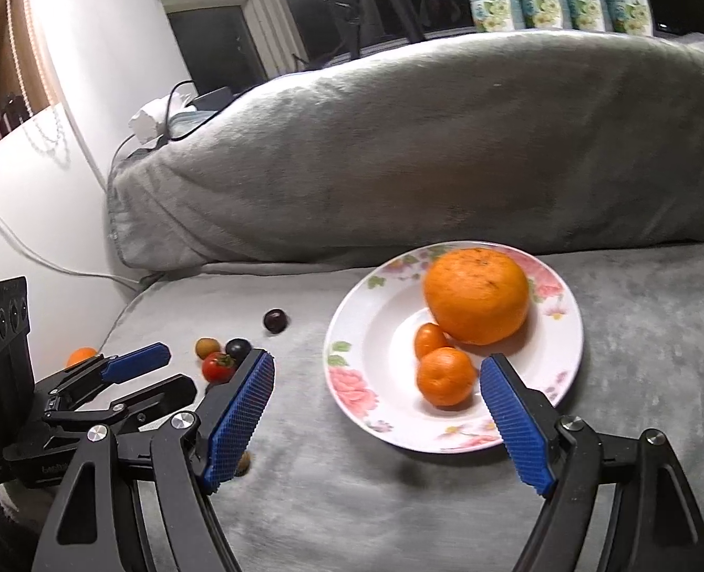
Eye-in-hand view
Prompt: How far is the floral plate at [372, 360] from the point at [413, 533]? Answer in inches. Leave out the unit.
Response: 5.1

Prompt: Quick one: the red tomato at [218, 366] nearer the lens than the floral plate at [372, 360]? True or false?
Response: false

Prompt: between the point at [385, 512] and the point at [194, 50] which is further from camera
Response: point at [194, 50]

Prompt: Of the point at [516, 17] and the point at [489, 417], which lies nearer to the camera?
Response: point at [489, 417]

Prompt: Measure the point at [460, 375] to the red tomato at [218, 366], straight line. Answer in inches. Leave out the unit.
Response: 8.2

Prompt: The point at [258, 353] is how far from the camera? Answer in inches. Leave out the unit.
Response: 4.4

